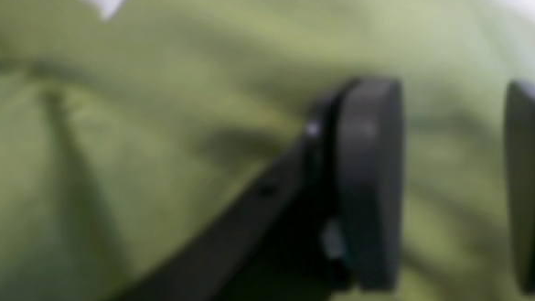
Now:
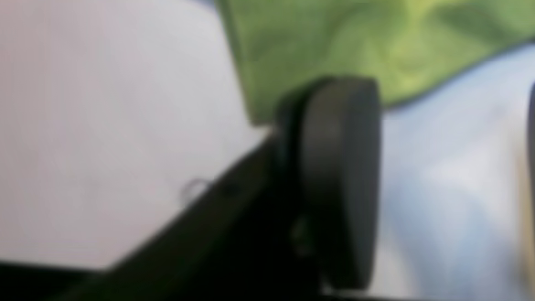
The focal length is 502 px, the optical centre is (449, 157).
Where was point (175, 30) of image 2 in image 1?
out of view
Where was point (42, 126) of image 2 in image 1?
out of view
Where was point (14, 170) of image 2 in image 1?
out of view
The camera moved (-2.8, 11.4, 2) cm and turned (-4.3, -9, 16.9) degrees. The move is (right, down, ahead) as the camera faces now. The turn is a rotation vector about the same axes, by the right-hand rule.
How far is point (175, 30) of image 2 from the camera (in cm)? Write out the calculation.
Match in image 1: out of view, so can't triangulate
Depth ~ 14.4 cm
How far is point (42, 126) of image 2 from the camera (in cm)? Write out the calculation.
Match in image 1: out of view, so can't triangulate
Depth ~ 14.5 cm
